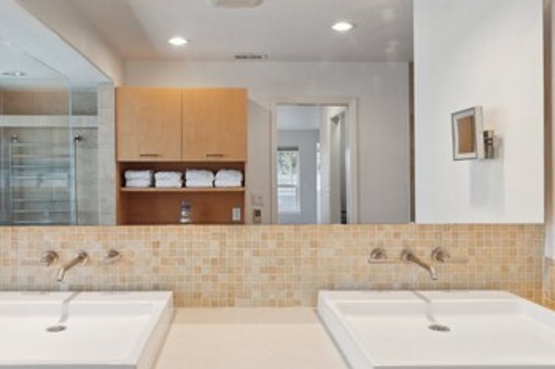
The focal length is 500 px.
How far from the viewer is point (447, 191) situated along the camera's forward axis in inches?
70.6

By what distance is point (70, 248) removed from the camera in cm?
172

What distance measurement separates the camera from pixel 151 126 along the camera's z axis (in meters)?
1.68

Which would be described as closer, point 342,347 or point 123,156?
point 342,347

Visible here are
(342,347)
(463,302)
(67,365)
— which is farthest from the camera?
(463,302)

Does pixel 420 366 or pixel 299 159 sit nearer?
pixel 420 366

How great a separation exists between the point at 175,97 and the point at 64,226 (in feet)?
1.98

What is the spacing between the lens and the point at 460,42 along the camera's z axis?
177 centimetres

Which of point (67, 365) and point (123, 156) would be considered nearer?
point (67, 365)

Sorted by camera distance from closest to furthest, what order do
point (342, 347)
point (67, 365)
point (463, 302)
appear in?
point (67, 365) < point (342, 347) < point (463, 302)

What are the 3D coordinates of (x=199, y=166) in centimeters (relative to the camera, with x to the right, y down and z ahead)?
(-27, -6, 171)

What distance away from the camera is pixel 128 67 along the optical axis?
65.2 inches

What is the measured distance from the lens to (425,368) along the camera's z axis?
1115mm

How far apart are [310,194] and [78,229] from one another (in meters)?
0.83

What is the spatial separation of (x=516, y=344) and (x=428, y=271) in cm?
36

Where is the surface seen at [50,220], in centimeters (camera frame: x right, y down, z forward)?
(-81, 13, 172)

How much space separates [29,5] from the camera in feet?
5.50

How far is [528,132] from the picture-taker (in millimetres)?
1728

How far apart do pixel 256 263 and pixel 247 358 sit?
476mm

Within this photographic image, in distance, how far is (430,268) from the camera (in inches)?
66.0

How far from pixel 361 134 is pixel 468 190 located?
43 cm

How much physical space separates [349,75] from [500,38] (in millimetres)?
544

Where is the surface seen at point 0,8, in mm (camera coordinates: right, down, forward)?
(-976, -619, 1683)
